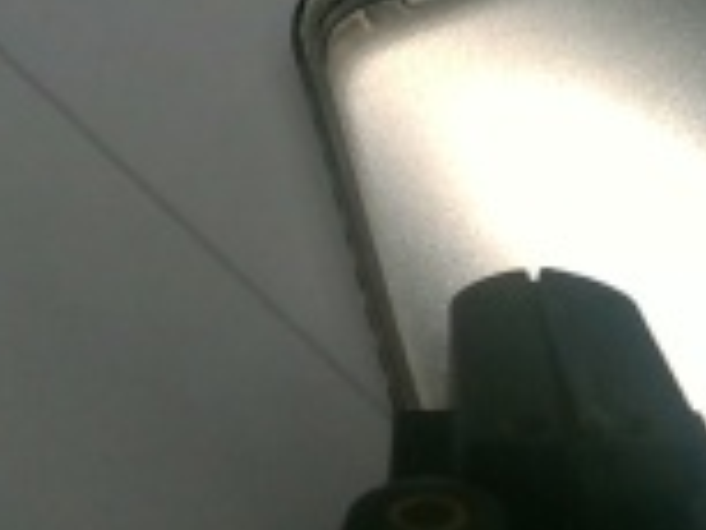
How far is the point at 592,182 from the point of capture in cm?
11.6

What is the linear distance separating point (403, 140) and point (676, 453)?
2.37 inches

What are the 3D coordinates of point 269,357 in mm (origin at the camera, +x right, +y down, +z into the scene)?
(-10, 11, 121)

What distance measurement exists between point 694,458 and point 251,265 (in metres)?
0.064

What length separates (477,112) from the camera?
12.1 centimetres

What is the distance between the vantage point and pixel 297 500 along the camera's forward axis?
11.6cm

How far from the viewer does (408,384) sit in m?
0.116

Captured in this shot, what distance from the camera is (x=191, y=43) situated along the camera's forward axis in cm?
13.2

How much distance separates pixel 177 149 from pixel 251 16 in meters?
0.020

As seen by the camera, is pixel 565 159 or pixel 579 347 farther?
pixel 565 159

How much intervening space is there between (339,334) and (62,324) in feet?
0.115

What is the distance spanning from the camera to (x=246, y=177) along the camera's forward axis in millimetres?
126

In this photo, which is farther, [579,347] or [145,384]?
[145,384]

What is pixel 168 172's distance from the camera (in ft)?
0.422

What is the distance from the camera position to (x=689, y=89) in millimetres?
117

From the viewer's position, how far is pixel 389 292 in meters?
0.119

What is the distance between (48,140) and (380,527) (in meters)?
0.084

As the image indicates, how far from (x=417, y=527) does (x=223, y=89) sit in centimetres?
7.7

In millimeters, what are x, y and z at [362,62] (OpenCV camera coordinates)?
(1, -25, 126)

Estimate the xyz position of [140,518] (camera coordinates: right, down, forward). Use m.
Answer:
(-0.025, 0.030, 0.120)

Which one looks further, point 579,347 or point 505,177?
point 505,177
